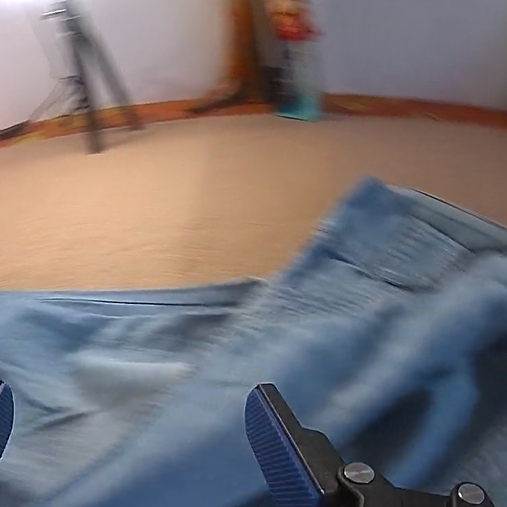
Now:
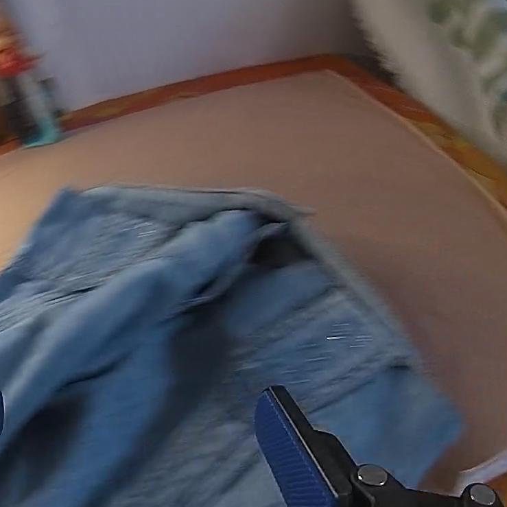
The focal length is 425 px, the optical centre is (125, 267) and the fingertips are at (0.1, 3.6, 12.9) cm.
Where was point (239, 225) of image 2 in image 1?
out of view
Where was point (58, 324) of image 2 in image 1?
[421, 317]
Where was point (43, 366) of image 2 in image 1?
[416, 355]
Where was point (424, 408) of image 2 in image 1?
out of view
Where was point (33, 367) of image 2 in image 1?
[399, 355]
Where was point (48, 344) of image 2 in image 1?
[414, 335]
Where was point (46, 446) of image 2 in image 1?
[389, 434]
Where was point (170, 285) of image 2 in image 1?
out of view
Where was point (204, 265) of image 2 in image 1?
out of view
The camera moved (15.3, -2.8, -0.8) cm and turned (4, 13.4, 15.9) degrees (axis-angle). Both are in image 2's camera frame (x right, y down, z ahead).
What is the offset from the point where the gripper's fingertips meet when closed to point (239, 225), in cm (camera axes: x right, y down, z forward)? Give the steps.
Same point in image 1: out of view, so can't triangulate
Depth by eye ≈ 25.8 cm
Right of the camera ≈ 7.1 cm
Down from the camera ≈ -2.6 cm
From the fingertips = (right, down, depth) − fingertips = (7.1, -2.6, 25.8) − (0.1, 3.6, 12.9) = (7.0, -6.2, 12.9) cm
Between the fingers? no
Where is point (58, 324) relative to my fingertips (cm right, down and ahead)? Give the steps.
Same point in image 1: (421, 317)
Lens distortion: too large to triangulate
Depth by eye ≈ 23.6 cm
Right of the camera = (x − centre x) × depth ÷ focal length = (58 − 125) × 23.6 ÷ 425 = -3.7 cm
Down from the camera = (y − centre y) × depth ÷ focal length = (324 − 267) × 23.6 ÷ 425 = 3.2 cm
From the fingertips = (right, down, depth) − fingertips = (-3.7, 3.2, 23.6) − (0.1, 3.6, 12.9) = (-3.8, -0.4, 10.7) cm
Between the fingers? no
